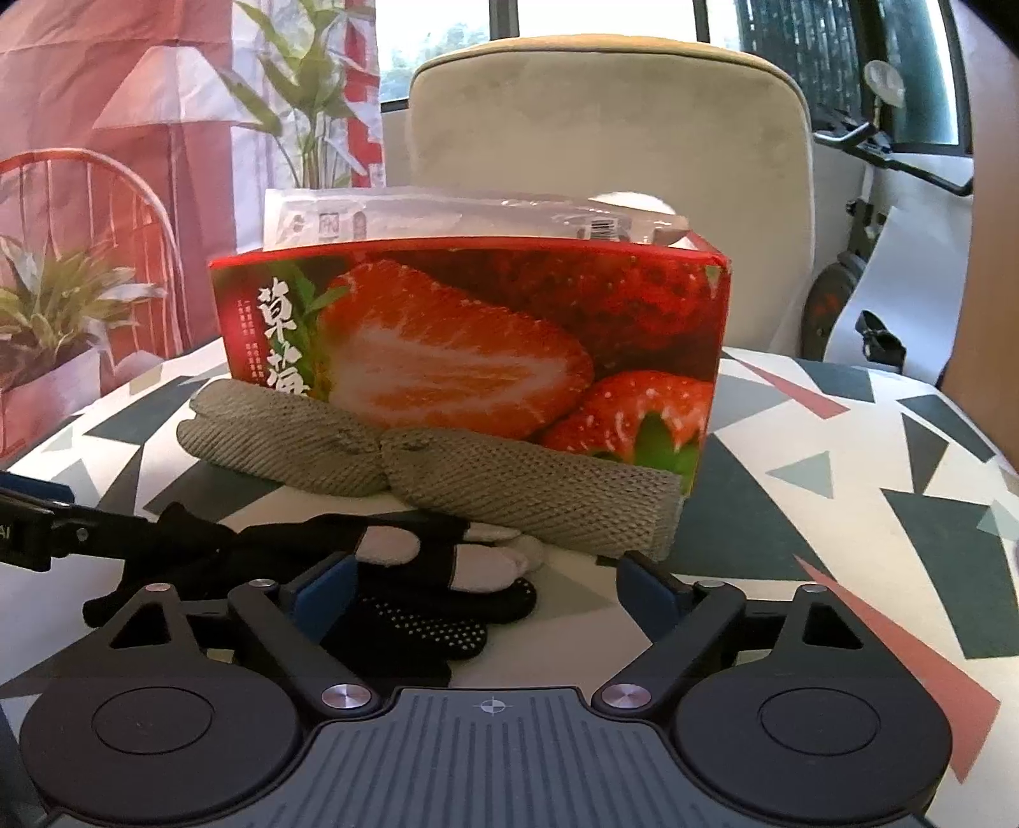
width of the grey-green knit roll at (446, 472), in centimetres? Approx. 4.3 cm.
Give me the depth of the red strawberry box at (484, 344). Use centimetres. Approx. 23.2 cm.
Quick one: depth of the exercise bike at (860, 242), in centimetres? Approx. 96.7 cm.
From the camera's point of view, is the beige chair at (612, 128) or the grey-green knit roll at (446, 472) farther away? The beige chair.
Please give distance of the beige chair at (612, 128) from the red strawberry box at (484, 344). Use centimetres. Approx. 29.4 cm.
